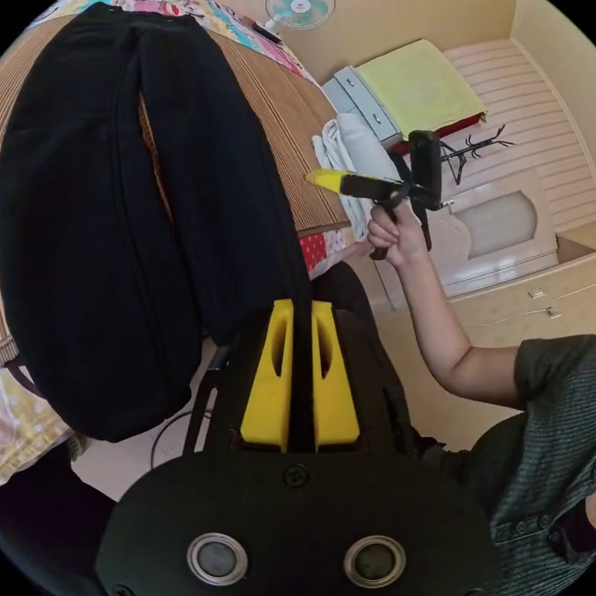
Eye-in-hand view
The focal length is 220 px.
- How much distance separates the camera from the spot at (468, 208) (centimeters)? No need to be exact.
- 156cm.
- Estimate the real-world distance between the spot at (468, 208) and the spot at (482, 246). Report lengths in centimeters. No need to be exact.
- 41cm.
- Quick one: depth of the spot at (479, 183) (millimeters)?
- 1407mm.
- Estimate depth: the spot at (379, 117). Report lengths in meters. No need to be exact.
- 1.34m.
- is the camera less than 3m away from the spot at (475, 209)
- Yes.
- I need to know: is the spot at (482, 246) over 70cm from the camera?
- Yes.
